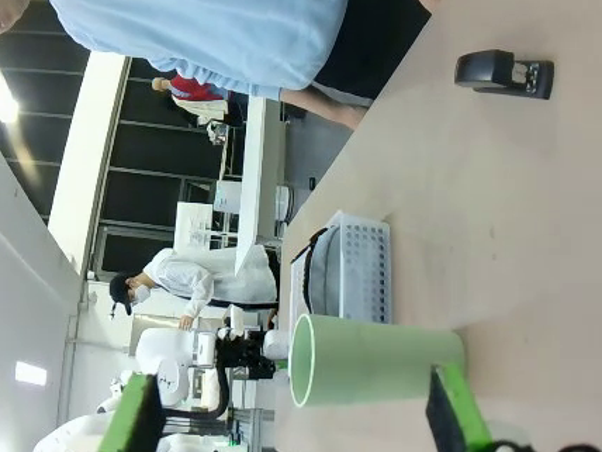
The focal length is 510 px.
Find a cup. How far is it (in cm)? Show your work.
Pixel: (372, 361)
Edges: (376, 324), (376, 402)
Size in pixels = 402 - 324 = 78 px
Real size ≈ 7.2 cm
Depth = focal length × real size / size in pixels = 510 × 7.2 / 78 = 47.1 cm
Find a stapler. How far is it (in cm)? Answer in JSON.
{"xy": [502, 75], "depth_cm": 36.0}
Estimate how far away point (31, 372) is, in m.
4.10
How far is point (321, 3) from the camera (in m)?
0.72
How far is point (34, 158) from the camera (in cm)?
519.3
